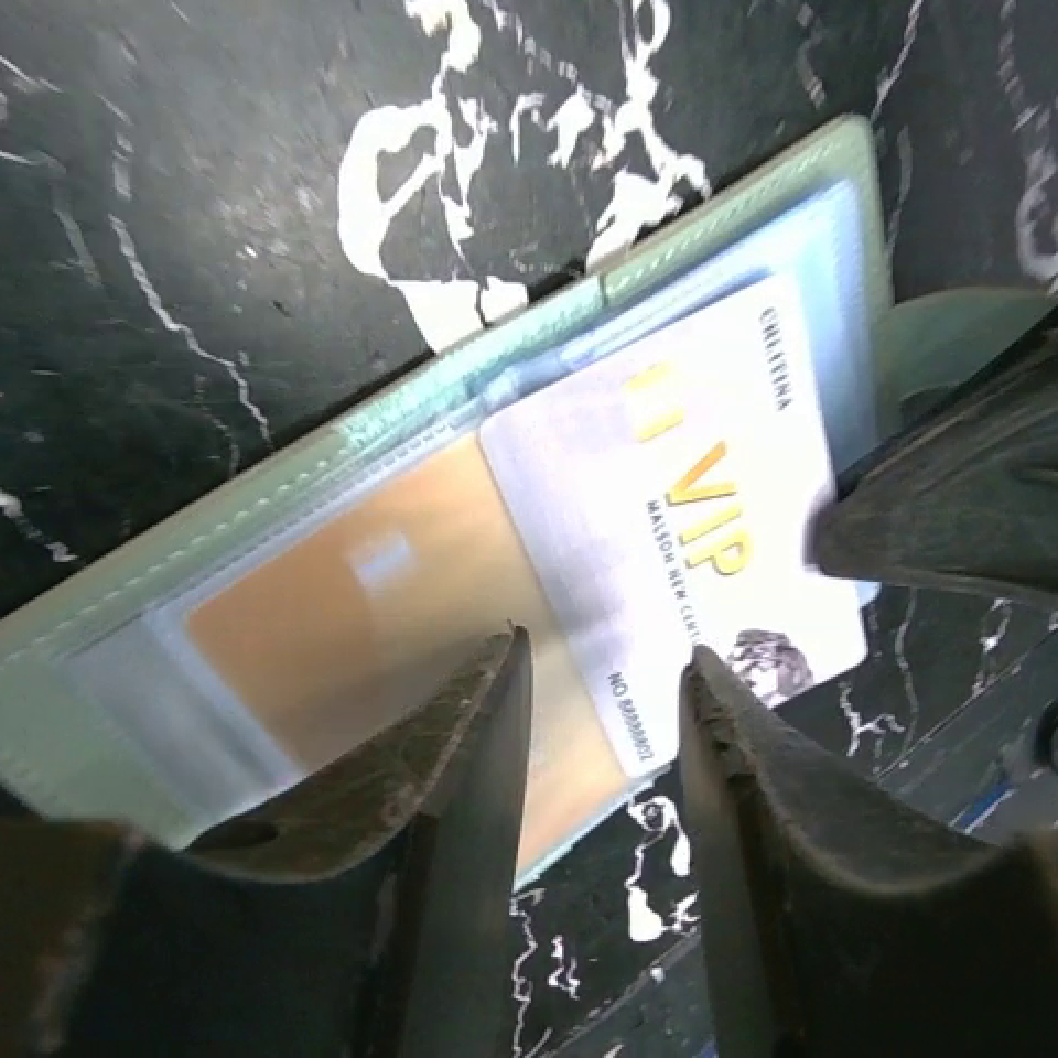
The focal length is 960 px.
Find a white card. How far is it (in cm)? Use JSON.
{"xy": [660, 461], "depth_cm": 15.2}
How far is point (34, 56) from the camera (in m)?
0.092
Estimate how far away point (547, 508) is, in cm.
14.8
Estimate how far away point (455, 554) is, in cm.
14.3
